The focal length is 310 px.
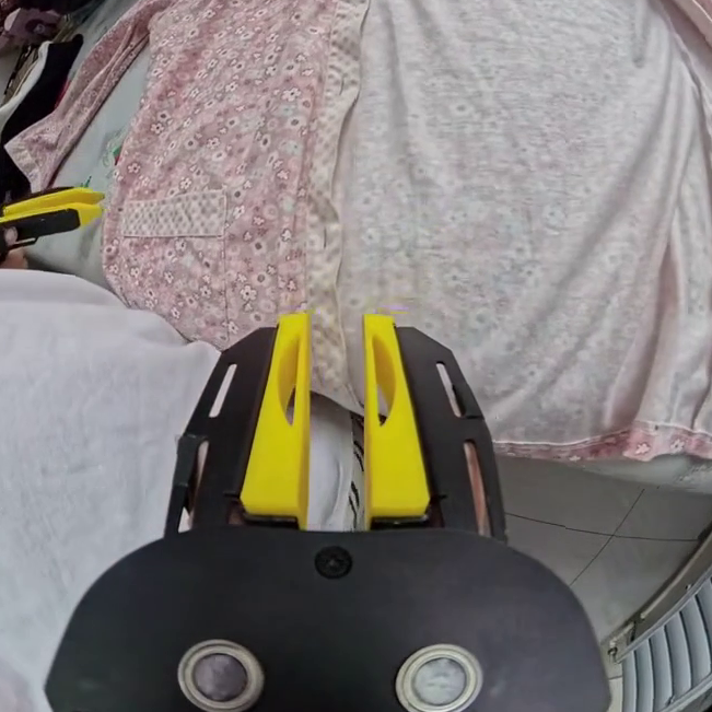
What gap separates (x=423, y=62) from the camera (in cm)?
12.3

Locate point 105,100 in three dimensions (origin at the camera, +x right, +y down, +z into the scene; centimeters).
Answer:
(-28.6, -29.4, 19.7)

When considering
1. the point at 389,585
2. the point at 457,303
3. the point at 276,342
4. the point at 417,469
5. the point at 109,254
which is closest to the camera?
the point at 389,585

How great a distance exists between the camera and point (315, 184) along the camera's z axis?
0.498 ft

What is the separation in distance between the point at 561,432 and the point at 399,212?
0.14 meters

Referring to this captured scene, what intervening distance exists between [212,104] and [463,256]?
0.21 metres

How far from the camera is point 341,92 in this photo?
139mm

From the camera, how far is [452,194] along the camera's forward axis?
13.6cm

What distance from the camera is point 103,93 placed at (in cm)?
19.0

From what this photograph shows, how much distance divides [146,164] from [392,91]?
0.670 feet

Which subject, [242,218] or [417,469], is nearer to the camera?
[417,469]

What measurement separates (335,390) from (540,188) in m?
0.15

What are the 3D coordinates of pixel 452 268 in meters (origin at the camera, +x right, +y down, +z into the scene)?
(0.048, -0.042, 0.144)

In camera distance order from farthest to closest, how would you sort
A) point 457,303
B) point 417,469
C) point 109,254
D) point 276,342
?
point 109,254 → point 457,303 → point 276,342 → point 417,469

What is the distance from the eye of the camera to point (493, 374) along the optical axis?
148 mm

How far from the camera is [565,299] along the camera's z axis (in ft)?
0.43

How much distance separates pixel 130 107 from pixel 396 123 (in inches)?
10.86

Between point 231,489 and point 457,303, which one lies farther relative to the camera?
point 457,303

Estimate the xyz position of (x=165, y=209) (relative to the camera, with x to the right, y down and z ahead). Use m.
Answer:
(-0.139, -0.106, 0.181)

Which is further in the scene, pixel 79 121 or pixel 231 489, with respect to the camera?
pixel 79 121

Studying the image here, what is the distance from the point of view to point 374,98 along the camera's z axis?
137mm

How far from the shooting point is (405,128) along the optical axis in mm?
135

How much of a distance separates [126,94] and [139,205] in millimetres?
161
